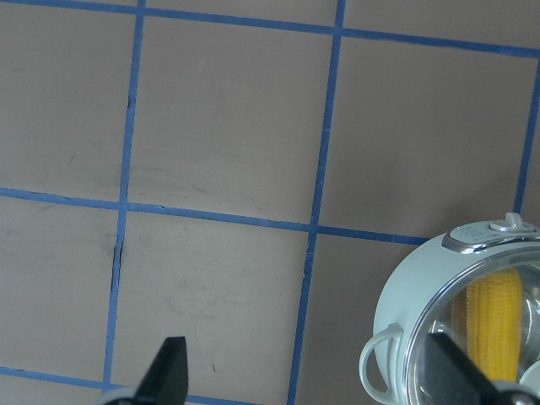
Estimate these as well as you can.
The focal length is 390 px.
the long yellow corn cob at column 494, row 295 sideways distance from gripper	Right: 20.8 centimetres.
the long yellow corn cob at column 494, row 295 forward distance from tips along the gripper's axis	22.1 centimetres.
